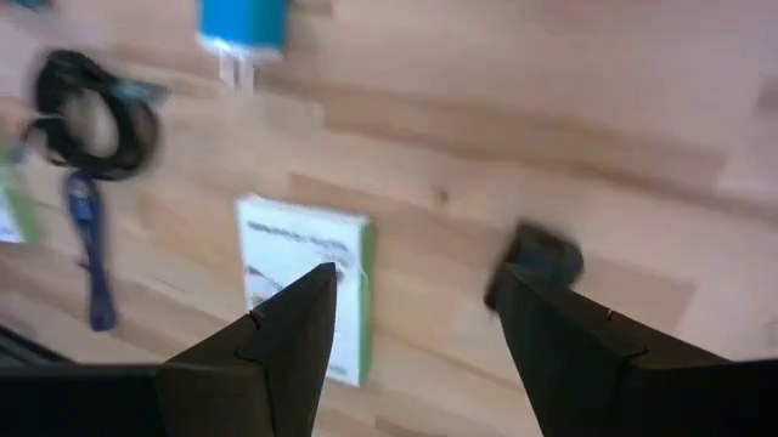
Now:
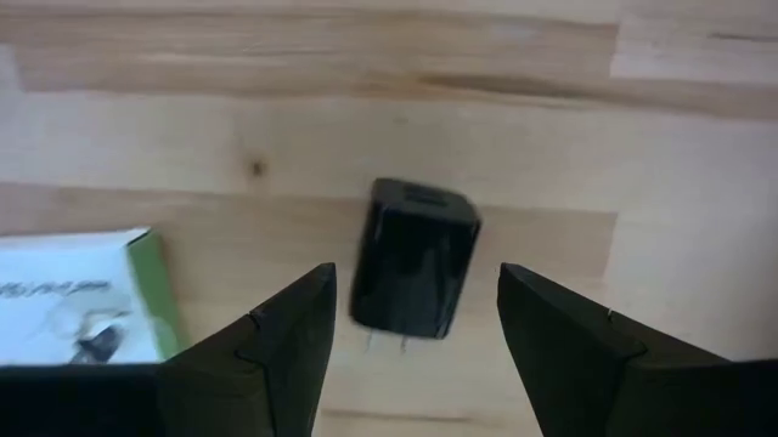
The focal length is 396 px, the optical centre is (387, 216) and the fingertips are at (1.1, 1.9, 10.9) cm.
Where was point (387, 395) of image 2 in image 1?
[490, 357]
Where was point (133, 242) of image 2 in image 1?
[362, 225]
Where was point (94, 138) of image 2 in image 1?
[353, 160]
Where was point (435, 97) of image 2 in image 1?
[578, 178]
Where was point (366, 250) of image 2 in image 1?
[505, 267]
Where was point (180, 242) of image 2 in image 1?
[388, 230]
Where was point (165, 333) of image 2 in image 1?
[365, 282]
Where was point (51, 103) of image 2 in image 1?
[336, 137]
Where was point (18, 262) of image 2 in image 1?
[300, 222]
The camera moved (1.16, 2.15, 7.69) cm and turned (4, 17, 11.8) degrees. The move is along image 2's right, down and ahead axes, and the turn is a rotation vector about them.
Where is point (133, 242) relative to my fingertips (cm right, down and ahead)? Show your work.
Match in image 1: (362, 225)
Lens distortion: small
Without the rotation = (362, 225) rotated by (-4, -17, -11.8) degrees = (244, 272)
Parallax in x = 244 − 133 = 111 px
Pixels from centre = 244 − 387 = -143 px
Depth = (focal length × move right − pixels from centre × move ahead) ÷ parallax = (396 × 1.16 − (-143) × 7.69) ÷ 111 = (459.36 − (-1099.67)) ÷ 111 = 1559.03 ÷ 111 = 14.0 cm
Right of the camera ≈ -9.1 cm
Down from the camera ≈ 0.9 cm
From the fingertips = (right, down, depth) − fingertips = (-9.1, 0.9, 14.0) − (1.1, 1.9, 10.9) = (-10.2, -1.0, 3.1) cm
Is that point where the fingertips would close? no
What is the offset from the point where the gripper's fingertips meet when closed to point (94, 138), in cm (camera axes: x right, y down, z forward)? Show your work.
Match in image 1: (353, 160)
Lens distortion: small
Without the rotation = (353, 160) rotated by (-4, -17, -11.8) degrees = (220, 206)
Parallax in x = 220 − 94 = 126 px
Pixels from centre = 220 − 387 = -167 px
Depth = (focal length × move right − pixels from centre × move ahead) ÷ parallax = (396 × 1.16 − (-167) × 7.69) ÷ 126 = (459.36 − (-1284.23)) ÷ 126 = 1743.59 ÷ 126 = 13.8 cm
Right of the camera ≈ -10.4 cm
Down from the camera ≈ -2.7 cm
From the fingertips = (right, down, depth) − fingertips = (-10.4, -2.7, 13.8) − (1.1, 1.9, 10.9) = (-11.5, -4.6, 2.9) cm
Is that point where the fingertips would close? no
